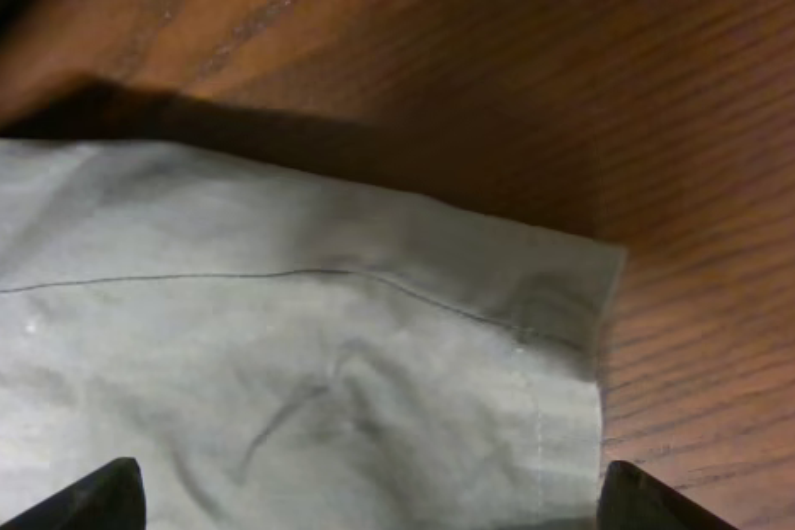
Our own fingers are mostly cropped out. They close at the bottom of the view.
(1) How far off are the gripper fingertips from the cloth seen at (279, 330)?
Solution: ~0.082 m.
